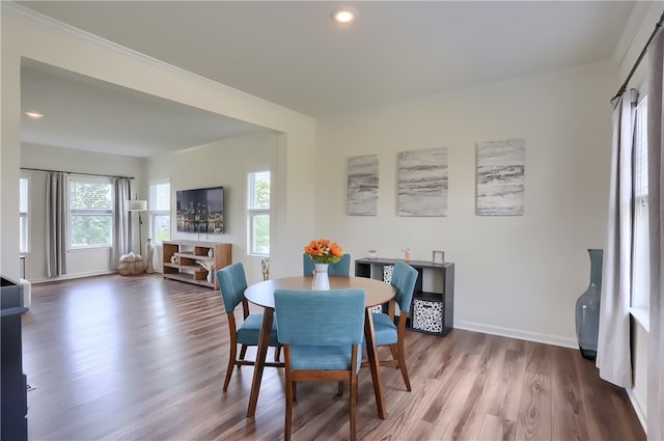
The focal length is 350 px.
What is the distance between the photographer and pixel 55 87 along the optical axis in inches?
146

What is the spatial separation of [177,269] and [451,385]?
5.90 metres

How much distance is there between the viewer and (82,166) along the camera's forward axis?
282 inches

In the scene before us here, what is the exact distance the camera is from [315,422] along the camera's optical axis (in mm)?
2145

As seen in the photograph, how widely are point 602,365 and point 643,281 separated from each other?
0.66 m

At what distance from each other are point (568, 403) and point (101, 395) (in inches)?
124

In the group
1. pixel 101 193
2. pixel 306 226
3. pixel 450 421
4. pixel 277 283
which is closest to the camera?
pixel 450 421

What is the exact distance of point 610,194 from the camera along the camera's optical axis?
2.56 m

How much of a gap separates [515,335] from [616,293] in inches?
51.2

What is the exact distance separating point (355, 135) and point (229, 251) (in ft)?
10.3

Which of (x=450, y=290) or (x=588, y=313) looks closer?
(x=588, y=313)

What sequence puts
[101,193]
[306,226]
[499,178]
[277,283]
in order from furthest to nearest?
[101,193] > [306,226] > [499,178] > [277,283]

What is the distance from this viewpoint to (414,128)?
4.16m

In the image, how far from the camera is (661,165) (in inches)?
64.2

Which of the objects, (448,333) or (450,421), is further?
(448,333)

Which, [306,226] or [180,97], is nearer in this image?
[180,97]

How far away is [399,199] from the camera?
4.25 metres

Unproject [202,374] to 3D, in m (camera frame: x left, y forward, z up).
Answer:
(1.01, 2.77, -1.20)

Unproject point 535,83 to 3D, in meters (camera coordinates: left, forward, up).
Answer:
(-1.98, 3.45, 1.33)

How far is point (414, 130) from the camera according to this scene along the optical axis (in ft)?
13.6

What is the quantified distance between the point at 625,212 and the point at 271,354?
9.76ft

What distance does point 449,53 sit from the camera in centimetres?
297

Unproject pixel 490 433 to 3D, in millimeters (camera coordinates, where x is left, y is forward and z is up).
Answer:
(-912, 2045, -1226)
